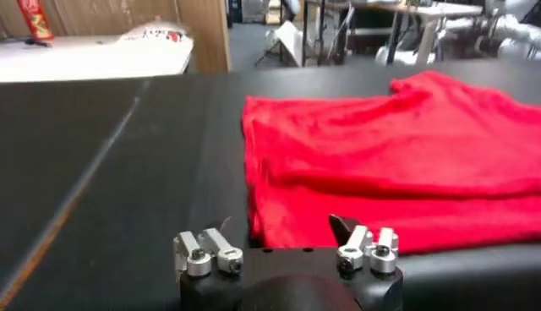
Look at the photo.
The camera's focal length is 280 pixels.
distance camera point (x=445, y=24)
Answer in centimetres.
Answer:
193.5 cm
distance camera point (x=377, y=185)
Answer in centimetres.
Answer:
30.8 cm
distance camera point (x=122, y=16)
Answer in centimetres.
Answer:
125.3 cm
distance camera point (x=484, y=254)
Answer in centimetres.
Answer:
24.6 cm
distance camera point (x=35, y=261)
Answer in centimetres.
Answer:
24.7 cm
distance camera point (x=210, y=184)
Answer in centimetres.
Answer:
33.6 cm
